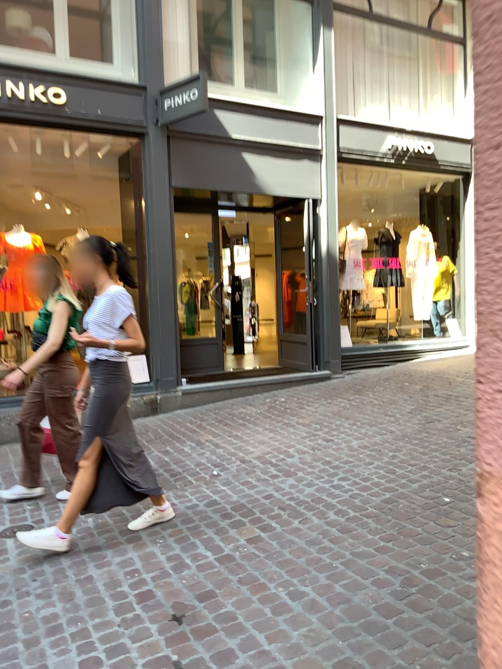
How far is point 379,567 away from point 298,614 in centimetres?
48

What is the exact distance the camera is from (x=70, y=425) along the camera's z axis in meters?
3.74

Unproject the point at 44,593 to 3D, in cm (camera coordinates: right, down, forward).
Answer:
(-96, 120, 257)

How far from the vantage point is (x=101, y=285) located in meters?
3.03

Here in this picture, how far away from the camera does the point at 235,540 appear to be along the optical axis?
290 cm

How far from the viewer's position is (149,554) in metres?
2.85

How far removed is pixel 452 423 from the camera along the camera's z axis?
183 inches

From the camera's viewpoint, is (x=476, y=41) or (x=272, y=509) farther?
(x=272, y=509)

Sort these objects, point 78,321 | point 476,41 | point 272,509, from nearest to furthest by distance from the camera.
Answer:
point 476,41 → point 272,509 → point 78,321

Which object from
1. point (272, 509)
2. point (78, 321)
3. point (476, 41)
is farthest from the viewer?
point (78, 321)

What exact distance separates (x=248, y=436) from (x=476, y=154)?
14.6 ft

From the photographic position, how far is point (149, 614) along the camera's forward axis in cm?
230

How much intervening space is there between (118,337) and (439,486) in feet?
6.78

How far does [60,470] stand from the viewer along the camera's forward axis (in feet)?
12.9

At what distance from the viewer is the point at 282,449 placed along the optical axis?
14.5 feet

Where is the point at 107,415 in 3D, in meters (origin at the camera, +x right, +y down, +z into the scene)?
(-0.78, 0.45, 2.99)

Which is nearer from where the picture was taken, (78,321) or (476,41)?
(476,41)

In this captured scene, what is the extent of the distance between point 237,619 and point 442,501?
1430 millimetres

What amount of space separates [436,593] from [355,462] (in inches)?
66.8

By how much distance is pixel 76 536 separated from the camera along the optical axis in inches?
123

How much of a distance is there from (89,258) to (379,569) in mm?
2116

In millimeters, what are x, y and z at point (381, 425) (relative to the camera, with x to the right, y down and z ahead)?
(1125, 811, 4832)
